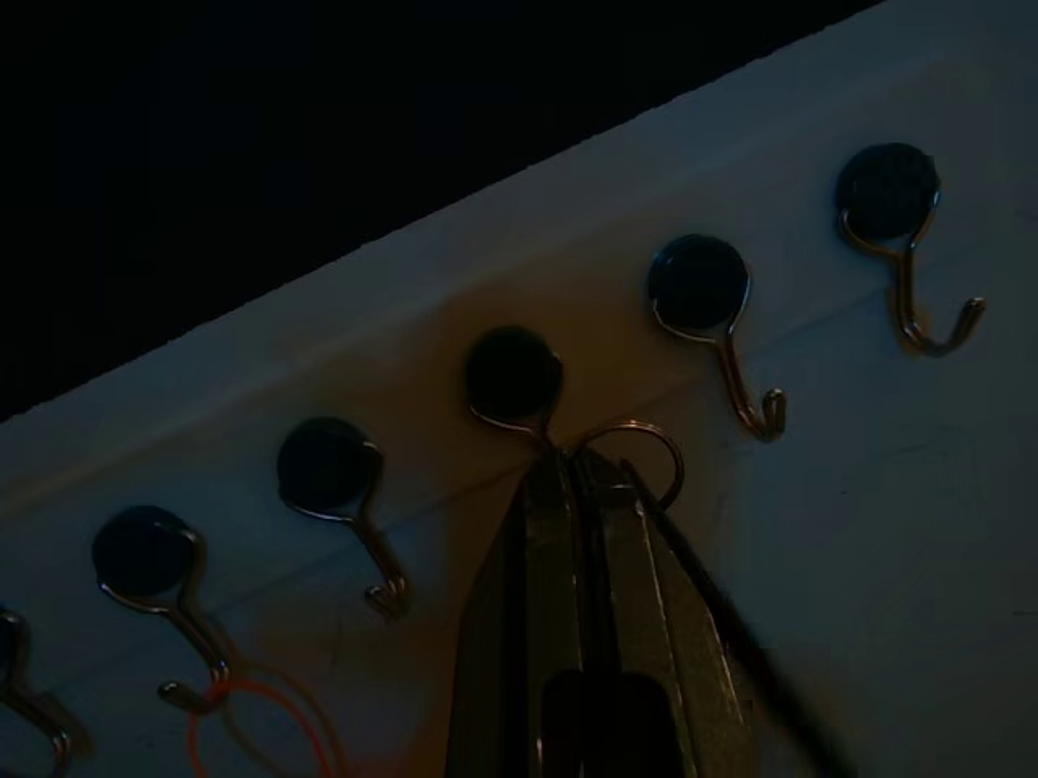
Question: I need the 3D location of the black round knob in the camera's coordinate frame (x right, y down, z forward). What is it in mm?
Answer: (-73, 30, 124)

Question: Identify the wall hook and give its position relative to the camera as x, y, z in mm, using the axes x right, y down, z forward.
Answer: (66, -37, 117)

